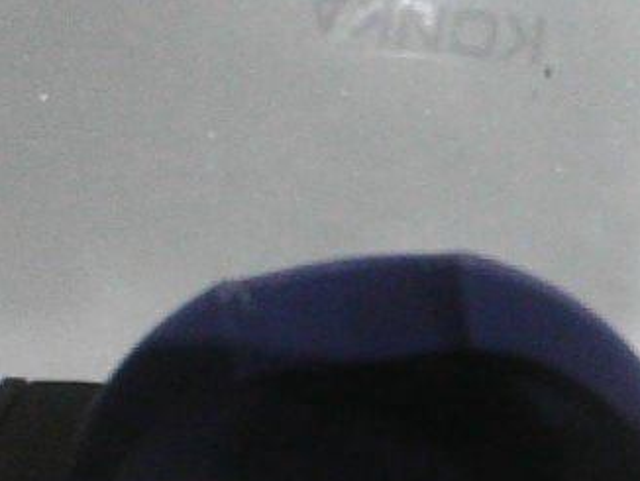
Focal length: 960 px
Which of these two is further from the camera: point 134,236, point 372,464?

Point 134,236.

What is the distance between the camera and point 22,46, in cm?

Roughly 13.9 centimeters.

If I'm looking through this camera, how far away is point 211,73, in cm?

Roughly 13.7 centimeters.

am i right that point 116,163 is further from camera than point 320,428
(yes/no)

Yes.

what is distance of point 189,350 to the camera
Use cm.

Roughly 8.8 centimeters.

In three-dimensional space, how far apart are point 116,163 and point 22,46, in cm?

Roughly 2.0 centimeters.

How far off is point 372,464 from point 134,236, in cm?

Roughly 6.3 centimeters.

